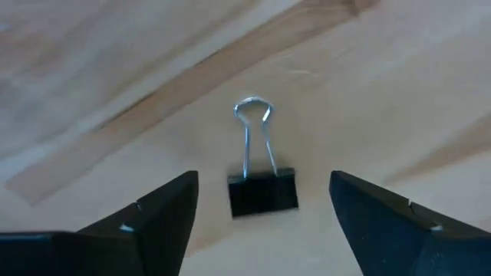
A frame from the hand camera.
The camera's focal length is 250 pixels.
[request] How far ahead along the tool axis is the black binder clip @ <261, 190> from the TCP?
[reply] The black binder clip @ <261, 190>: 2.2 cm.
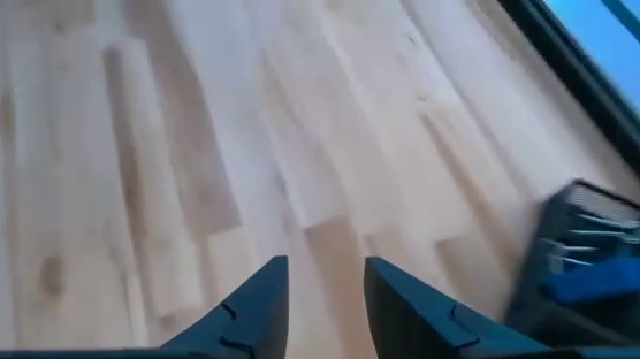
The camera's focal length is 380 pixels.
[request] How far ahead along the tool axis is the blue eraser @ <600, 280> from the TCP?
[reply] The blue eraser @ <600, 280>: 11.8 cm.
